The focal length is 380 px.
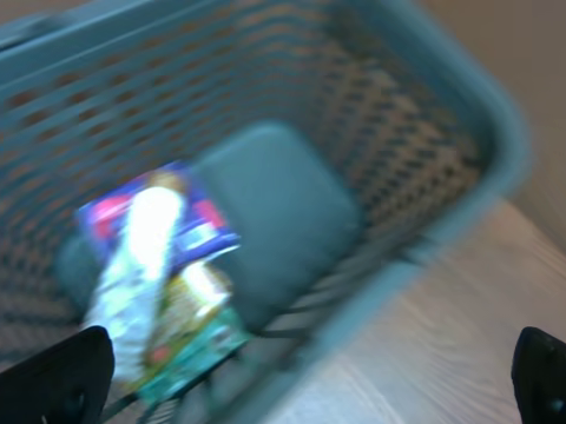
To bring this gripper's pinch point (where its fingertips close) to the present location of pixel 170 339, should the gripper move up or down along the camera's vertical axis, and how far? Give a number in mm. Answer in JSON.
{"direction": "down", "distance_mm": 97}

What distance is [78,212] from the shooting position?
44.3cm

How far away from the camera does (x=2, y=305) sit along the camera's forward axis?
314mm

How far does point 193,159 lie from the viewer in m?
0.507

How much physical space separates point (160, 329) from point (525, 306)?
50.8 cm

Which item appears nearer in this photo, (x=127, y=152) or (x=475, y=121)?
(x=475, y=121)

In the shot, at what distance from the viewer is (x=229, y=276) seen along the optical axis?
47.4 centimetres

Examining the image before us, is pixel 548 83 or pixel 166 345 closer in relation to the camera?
pixel 166 345

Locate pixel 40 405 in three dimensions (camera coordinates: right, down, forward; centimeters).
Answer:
(-4.4, 3.5, 7.1)

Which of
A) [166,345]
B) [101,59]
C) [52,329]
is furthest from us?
[166,345]

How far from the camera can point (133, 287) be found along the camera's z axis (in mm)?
364

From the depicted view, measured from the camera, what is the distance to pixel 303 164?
547mm

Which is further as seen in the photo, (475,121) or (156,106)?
(156,106)

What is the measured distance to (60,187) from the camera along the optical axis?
396mm

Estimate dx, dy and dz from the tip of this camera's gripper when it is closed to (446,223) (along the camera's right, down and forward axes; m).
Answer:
(0.099, -0.027, 0.142)

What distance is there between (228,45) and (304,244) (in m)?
0.254

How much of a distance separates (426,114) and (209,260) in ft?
0.987

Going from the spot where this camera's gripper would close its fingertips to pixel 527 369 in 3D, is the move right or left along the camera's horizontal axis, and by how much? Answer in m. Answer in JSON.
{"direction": "right", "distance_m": 0.051}

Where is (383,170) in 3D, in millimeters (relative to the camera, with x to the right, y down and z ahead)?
(117, -48, 436)

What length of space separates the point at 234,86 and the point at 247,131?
10.3 centimetres

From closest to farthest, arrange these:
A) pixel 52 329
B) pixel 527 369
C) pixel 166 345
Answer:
1. pixel 527 369
2. pixel 52 329
3. pixel 166 345

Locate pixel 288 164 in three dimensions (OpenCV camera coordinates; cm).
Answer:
(0.8, -6.8, 54.4)

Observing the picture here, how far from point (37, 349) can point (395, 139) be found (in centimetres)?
37.0

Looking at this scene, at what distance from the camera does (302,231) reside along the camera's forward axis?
1.667 feet

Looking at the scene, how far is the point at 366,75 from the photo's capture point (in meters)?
0.389

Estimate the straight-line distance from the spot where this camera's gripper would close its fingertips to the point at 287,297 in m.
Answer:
0.382

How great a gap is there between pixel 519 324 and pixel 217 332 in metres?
0.433
